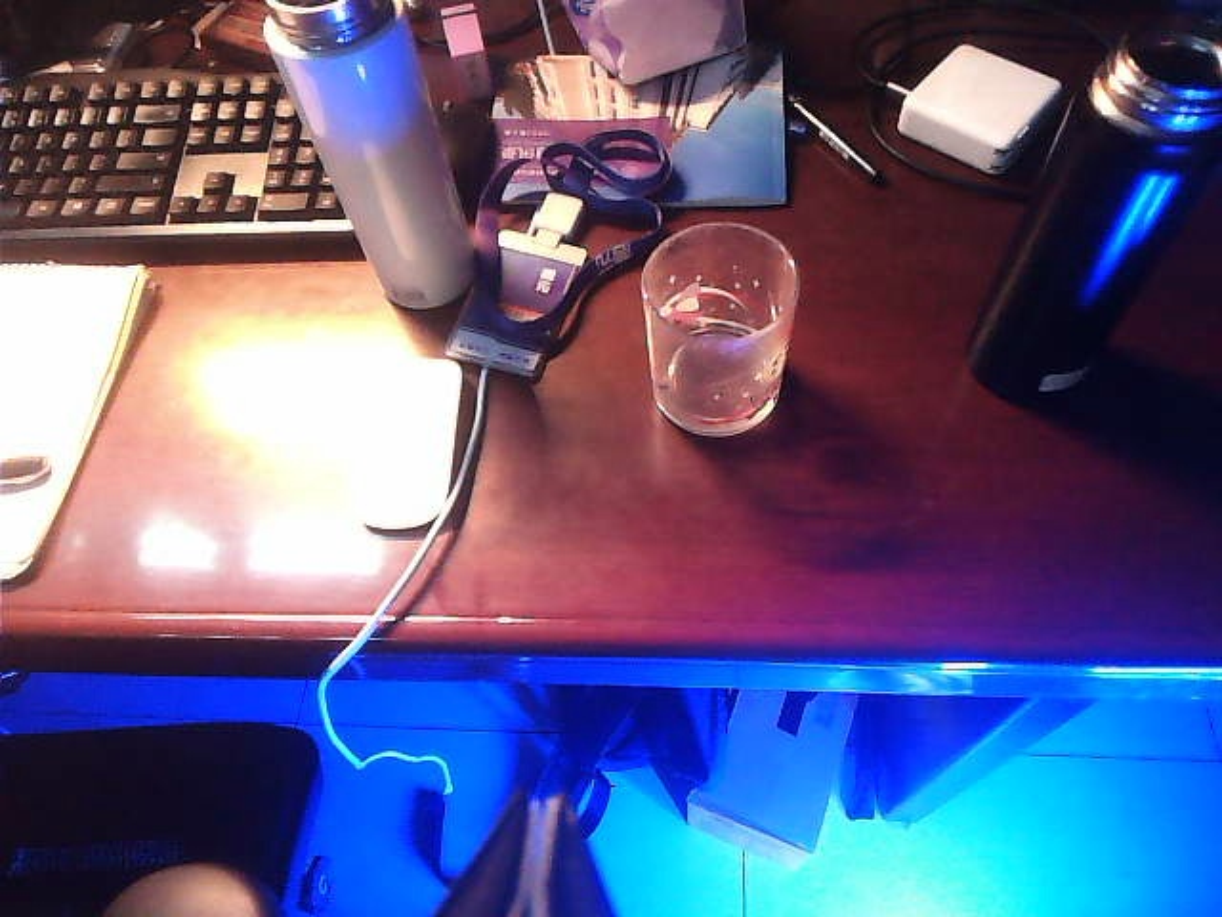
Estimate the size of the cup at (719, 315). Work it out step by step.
Actual span ~ 11.5 cm
Opposite edges: (719, 222), (719, 434)
Span in pixels = 434 - 222 = 212 px
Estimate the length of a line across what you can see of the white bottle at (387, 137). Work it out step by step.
Actual span ~ 6.3 cm
Opposite edges: (325, 165), (433, 118)
Span in pixels = sqrt((433 - 325)**2 + (165 - 118)**2) = 118 px
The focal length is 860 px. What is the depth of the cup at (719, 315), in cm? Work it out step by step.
Distance = focal length * actual span / span in pixels = 860 * 11.5 / 212 = 46.7 cm
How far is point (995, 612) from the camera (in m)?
0.433
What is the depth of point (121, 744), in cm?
70.5
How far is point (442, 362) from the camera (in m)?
0.521
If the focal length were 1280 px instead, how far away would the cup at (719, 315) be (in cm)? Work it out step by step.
Distance = focal length * actual span / span in pixels = 1280 * 11.5 / 212 = 69.4 cm
